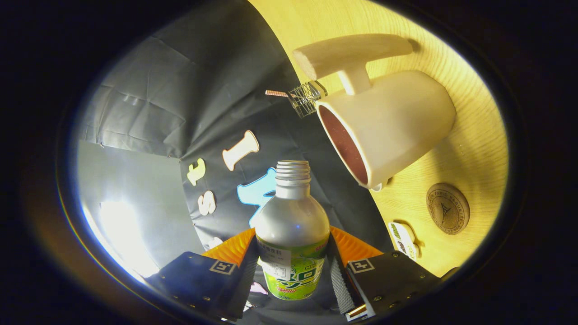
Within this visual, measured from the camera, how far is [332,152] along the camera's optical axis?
24.30 inches

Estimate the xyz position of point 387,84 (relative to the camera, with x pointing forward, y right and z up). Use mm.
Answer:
(62, 58, 59)

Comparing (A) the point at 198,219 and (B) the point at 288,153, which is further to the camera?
(A) the point at 198,219

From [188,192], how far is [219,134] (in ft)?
2.070

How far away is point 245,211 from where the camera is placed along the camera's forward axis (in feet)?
2.440

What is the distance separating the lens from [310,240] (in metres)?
0.093

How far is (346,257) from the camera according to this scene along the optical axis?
7.9cm

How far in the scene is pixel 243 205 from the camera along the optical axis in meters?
0.757

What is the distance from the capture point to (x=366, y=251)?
0.272ft

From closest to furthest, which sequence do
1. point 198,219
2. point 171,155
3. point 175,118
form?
point 175,118 → point 198,219 → point 171,155

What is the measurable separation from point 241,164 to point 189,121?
2.014 ft

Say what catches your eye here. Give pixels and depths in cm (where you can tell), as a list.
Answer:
- cup (393, 126): 6.0 cm
- table (474, 149)
- bottle (292, 234): 9.2 cm
- coaster (447, 208)

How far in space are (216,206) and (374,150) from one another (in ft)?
3.286

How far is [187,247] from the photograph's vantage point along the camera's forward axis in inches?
31.10

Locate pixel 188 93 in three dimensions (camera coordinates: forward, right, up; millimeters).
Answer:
(655, -680, 559)

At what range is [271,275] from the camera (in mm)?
103

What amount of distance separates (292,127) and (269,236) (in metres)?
0.685

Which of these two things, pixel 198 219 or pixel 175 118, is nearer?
pixel 175 118
